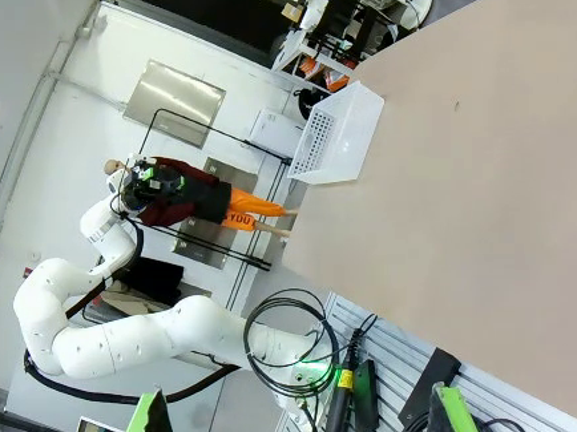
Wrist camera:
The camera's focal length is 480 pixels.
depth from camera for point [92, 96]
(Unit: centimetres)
415.2
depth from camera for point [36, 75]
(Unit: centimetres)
353.2
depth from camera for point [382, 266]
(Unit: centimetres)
77.4
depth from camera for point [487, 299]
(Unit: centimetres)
51.4
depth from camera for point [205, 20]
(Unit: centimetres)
443.0
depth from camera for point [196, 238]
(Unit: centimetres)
429.0
